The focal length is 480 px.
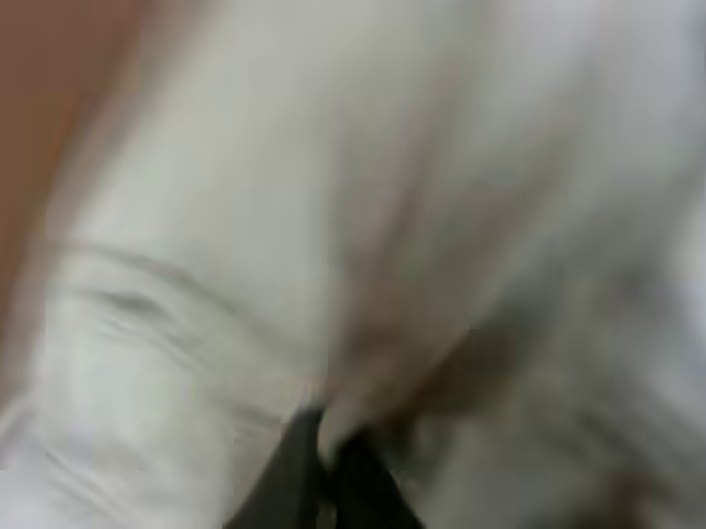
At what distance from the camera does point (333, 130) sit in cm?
16.5

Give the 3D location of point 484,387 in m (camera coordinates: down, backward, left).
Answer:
(0.041, -0.161, -0.044)

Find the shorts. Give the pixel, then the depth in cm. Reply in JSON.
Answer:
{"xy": [300, 221], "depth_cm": 17.3}

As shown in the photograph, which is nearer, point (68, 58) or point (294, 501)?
point (294, 501)

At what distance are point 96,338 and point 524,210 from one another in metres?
0.184

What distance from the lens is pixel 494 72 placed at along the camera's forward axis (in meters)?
0.147

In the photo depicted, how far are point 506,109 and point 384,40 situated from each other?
1.77 inches

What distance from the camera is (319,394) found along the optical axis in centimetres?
17.8

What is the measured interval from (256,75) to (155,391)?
0.135 meters

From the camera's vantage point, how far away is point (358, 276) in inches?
6.67

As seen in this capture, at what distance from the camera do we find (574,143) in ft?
0.476

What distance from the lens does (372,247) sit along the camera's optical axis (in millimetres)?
167

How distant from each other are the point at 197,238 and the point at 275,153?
4.6 centimetres

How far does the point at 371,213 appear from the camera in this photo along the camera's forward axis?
16.5 cm

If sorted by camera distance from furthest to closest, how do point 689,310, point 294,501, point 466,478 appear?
point 466,478, point 689,310, point 294,501

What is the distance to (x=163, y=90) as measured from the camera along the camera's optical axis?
183mm

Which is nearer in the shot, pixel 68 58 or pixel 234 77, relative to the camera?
pixel 234 77

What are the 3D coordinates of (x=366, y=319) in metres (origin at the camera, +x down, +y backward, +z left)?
(0.020, -0.170, -0.005)
